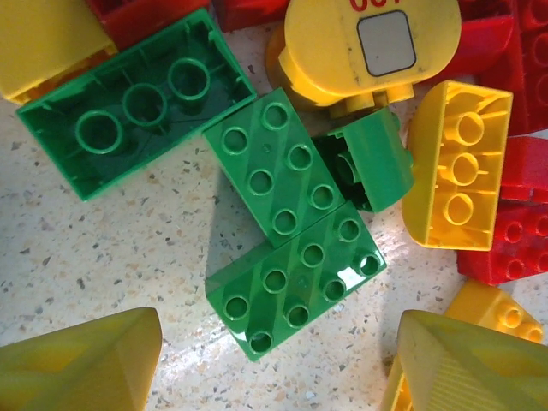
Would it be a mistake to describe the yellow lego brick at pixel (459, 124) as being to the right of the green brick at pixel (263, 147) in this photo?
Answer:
no
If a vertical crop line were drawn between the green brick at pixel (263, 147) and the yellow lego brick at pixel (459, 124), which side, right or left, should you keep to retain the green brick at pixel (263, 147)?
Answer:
left
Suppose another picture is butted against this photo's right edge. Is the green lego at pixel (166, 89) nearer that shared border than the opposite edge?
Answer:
no
